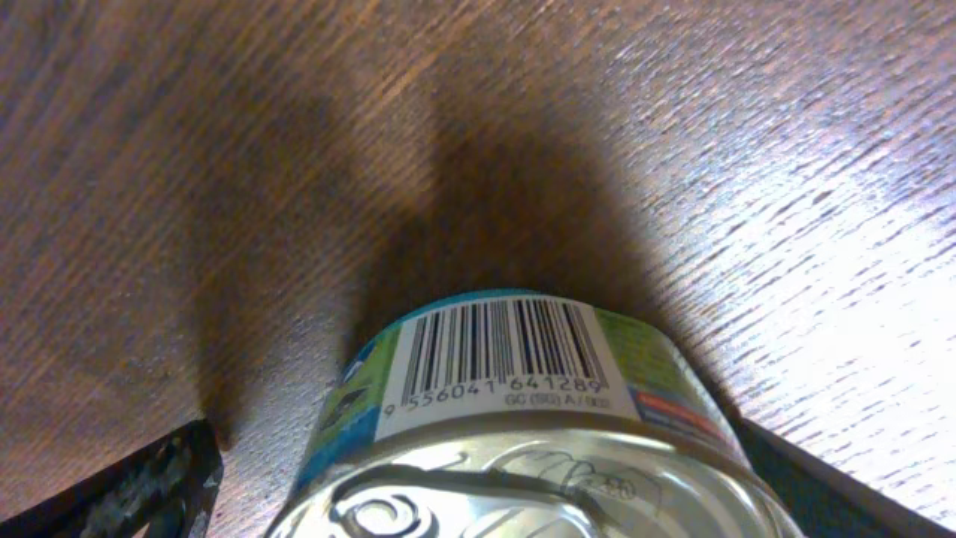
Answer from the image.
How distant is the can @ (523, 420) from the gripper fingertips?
4.6 centimetres
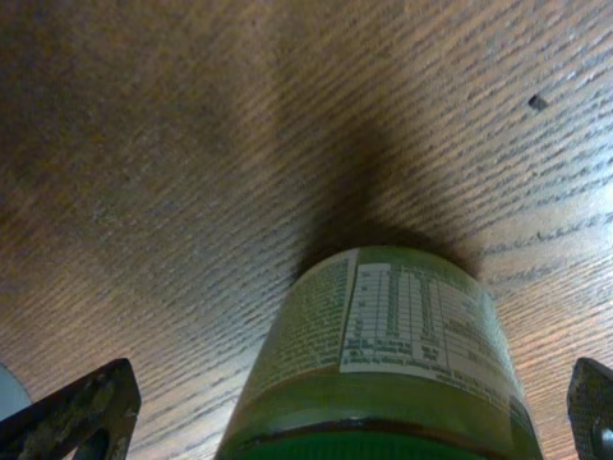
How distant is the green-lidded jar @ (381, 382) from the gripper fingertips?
2.5 centimetres
